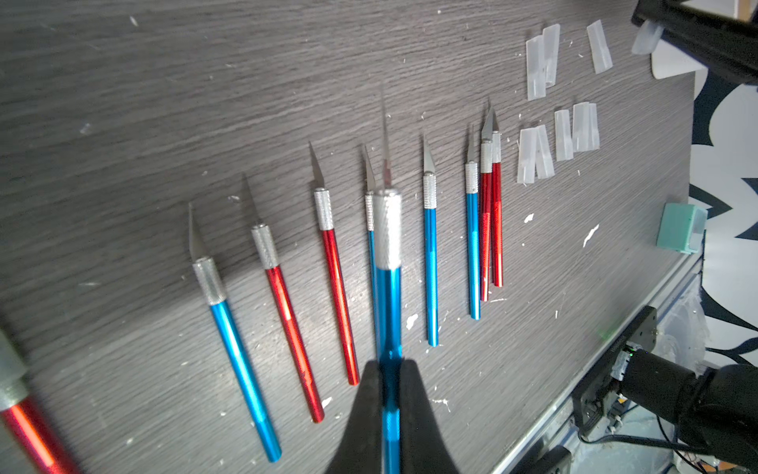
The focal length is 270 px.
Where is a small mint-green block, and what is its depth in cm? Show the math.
Position in the image: (681, 228)
Endpoints: (677, 251), (687, 203)
Span in the image = sqrt((687 - 677)**2 + (251 - 203)**2) = 49 px
Physical span ~ 6.3 cm
Depth = focal length * physical span / span in the image = 270 * 6.3 / 49 = 34.7 cm
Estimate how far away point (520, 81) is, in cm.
20.2
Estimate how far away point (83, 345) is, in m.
0.106
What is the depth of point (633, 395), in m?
0.326
